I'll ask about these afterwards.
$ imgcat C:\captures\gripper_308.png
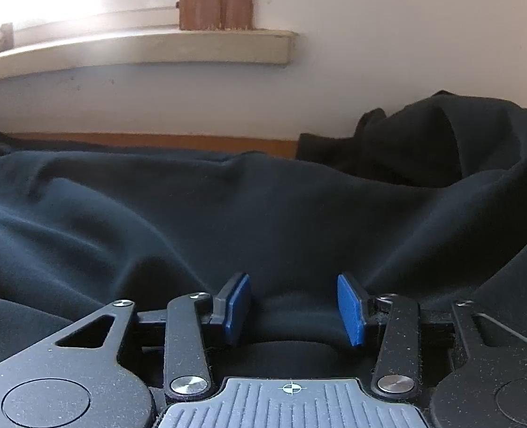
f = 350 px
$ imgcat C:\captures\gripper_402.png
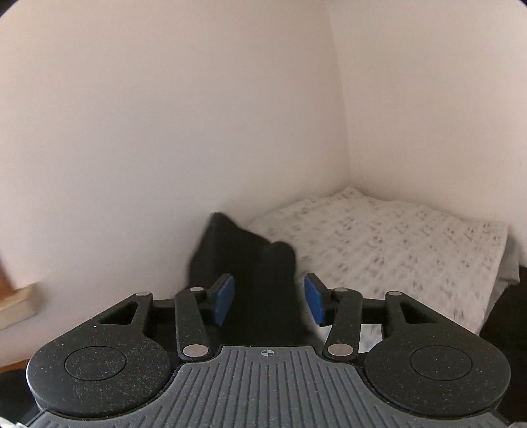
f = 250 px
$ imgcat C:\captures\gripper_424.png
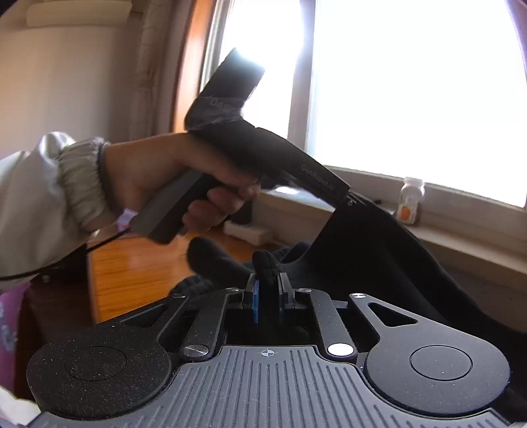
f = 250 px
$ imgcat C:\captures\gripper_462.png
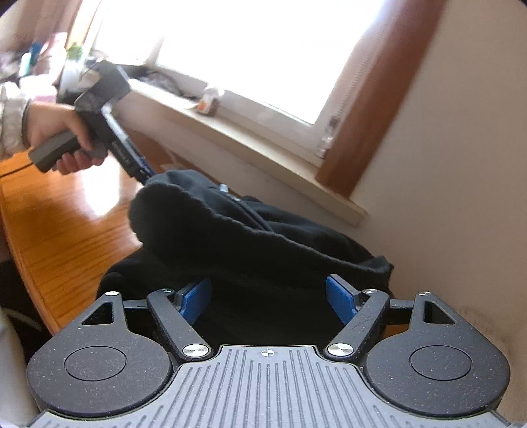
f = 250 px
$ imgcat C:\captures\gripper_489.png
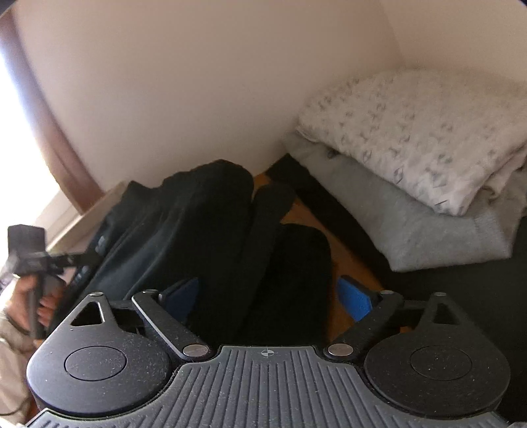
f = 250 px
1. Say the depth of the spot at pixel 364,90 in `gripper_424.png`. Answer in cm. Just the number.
49.9
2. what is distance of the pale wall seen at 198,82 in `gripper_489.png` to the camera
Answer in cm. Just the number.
28.7
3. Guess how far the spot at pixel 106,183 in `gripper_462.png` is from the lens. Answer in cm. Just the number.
32.9
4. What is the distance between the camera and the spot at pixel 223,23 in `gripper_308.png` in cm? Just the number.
30.1
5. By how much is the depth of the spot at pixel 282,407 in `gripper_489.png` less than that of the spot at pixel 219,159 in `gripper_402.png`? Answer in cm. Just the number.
23.5
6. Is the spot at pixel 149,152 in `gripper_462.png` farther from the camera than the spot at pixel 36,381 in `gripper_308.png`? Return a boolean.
True
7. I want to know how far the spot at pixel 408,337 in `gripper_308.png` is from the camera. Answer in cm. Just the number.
6.9
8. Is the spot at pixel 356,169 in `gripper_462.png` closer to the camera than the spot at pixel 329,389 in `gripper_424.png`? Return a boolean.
False
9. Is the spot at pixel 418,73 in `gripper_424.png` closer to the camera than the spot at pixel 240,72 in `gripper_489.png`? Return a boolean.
False
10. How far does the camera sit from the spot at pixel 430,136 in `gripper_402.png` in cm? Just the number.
27.6
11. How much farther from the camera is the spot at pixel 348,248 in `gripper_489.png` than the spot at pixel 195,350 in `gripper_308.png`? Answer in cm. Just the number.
10.7
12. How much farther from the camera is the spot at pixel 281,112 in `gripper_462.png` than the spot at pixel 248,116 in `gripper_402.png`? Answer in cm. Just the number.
23.0
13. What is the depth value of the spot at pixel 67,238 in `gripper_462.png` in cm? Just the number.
22.1
